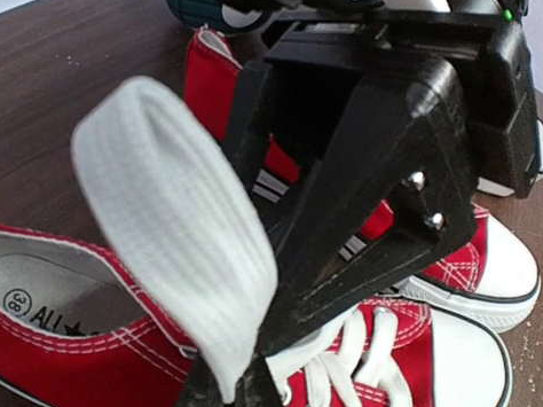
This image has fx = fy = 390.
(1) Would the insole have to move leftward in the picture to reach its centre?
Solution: no
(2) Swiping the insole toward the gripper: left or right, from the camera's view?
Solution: right
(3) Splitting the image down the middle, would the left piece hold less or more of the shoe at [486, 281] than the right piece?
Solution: less
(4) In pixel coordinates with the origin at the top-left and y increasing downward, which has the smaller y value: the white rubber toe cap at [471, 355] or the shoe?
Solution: the shoe
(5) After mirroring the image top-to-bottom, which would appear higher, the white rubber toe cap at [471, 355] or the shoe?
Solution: the white rubber toe cap
